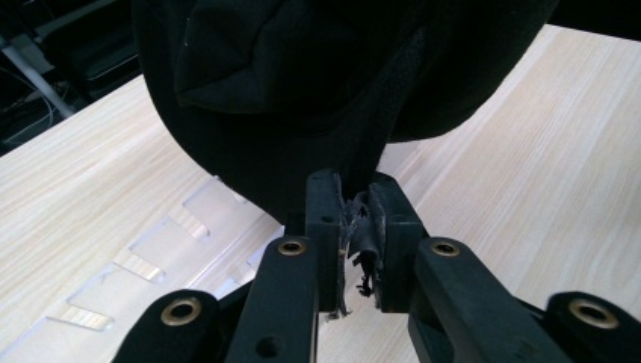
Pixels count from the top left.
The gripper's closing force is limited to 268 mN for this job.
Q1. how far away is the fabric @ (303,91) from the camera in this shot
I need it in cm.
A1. about 13.3 centimeters

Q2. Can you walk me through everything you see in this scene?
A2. A black two-fingered gripper reaches in from the bottom of the view, with dark, ragged material on the inner faces of its fingertips. Just beyond it, a large piece of black fabric lies on a table with a light wood-grain surface. A clear, flat piece with slots cut in it is on the left of the table, and the background at the upper left is dark with some cables.

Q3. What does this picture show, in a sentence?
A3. It shows a black robotic gripper at a large piece of black cloth on a light wood-grain table.

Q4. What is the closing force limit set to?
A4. 268 mN

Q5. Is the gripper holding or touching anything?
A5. It appears to be gripping the black fabric.

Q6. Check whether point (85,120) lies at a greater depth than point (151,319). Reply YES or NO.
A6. YES

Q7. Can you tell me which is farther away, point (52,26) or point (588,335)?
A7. point (52,26)

